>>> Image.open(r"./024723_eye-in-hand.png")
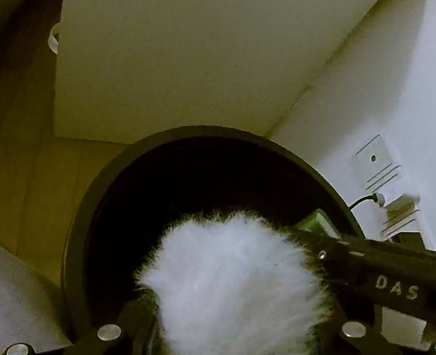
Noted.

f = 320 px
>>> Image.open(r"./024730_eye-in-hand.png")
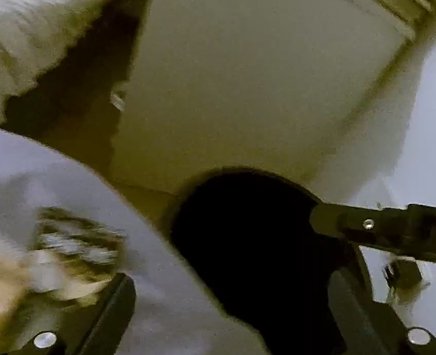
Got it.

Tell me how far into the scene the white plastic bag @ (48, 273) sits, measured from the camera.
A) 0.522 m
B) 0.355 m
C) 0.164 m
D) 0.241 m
C

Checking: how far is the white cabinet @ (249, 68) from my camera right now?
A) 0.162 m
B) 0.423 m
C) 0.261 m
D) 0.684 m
D

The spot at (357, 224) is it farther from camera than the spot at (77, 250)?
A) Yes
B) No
B

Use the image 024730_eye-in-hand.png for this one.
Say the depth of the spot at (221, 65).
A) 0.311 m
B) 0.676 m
B

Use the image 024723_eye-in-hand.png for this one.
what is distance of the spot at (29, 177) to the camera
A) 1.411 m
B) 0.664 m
B

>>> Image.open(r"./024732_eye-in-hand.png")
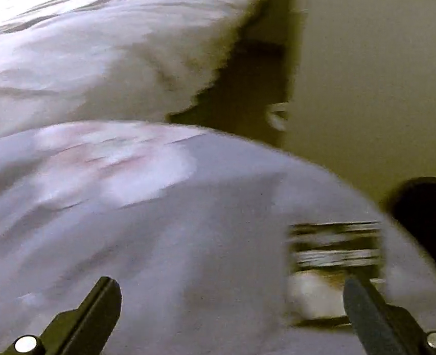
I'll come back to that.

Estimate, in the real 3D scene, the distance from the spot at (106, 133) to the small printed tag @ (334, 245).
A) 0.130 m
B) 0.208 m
B

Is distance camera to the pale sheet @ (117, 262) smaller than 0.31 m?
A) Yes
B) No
A

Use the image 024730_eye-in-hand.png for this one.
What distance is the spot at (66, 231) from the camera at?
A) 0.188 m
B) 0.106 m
A

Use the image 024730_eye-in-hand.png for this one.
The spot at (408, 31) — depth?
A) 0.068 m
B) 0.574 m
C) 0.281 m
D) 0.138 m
B

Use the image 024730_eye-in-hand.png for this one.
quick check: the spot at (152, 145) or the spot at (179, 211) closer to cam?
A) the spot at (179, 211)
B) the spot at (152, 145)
A

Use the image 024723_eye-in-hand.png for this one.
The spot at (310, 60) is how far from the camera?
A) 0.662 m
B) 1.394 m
A

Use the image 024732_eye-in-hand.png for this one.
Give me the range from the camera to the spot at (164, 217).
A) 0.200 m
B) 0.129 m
A

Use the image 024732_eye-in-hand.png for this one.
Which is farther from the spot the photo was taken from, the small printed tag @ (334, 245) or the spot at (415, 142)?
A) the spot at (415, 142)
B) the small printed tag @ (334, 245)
A

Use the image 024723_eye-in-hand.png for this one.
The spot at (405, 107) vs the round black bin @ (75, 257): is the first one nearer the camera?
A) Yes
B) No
B

